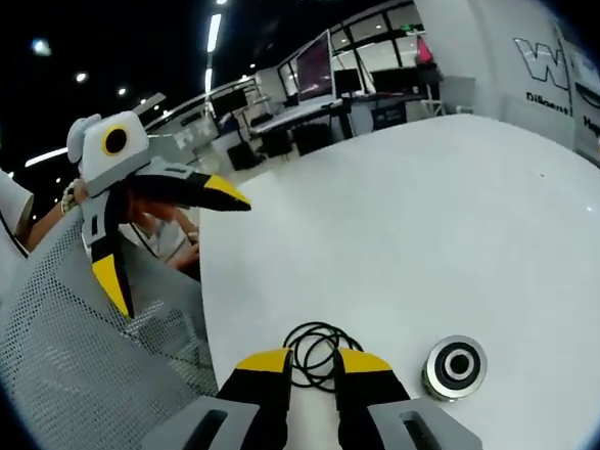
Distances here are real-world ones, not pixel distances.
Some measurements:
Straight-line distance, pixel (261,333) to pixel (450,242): 20.0 centimeters.
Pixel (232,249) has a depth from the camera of 28.4 centimeters.
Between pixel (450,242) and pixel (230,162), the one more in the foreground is pixel (450,242).
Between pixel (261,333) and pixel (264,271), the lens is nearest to pixel (261,333).
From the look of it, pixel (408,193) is 27.0 centimeters from the camera.
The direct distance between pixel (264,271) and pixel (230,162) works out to 370.6 centimeters.
